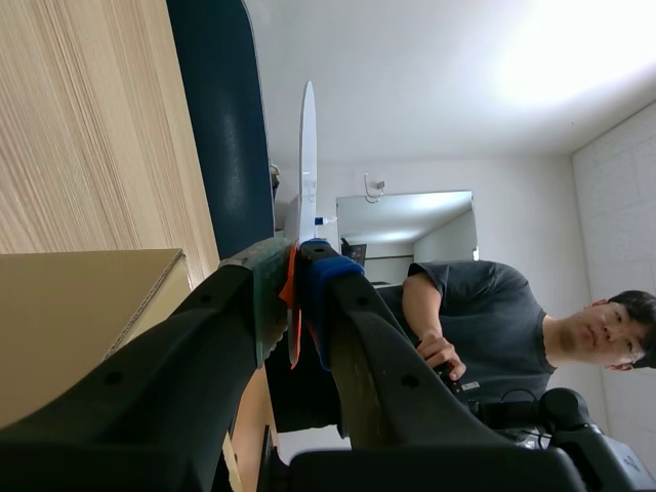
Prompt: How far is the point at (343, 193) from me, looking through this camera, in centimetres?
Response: The point at (343, 193) sits about 286.7 cm away.

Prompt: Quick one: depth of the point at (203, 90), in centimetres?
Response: Close to 51.3 cm.

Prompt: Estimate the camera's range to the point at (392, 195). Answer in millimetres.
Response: Estimated at 2825 mm.

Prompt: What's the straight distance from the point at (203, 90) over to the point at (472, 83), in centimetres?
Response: Approximately 165.0 cm.

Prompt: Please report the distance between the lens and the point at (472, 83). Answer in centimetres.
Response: 184.6 cm.

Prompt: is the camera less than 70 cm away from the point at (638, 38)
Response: No

